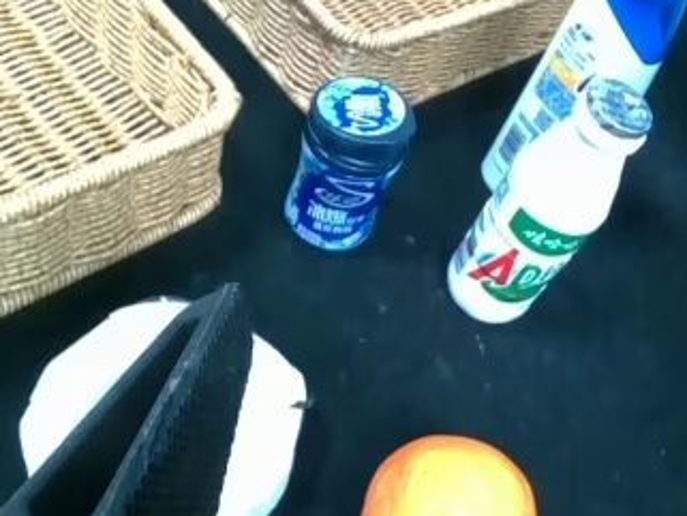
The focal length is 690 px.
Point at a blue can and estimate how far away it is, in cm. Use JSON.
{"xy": [360, 129], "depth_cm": 31.5}
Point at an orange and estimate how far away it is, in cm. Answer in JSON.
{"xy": [450, 512], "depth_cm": 25.3}
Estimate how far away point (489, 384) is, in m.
0.366
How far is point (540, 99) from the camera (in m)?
0.378
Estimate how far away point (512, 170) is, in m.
0.317
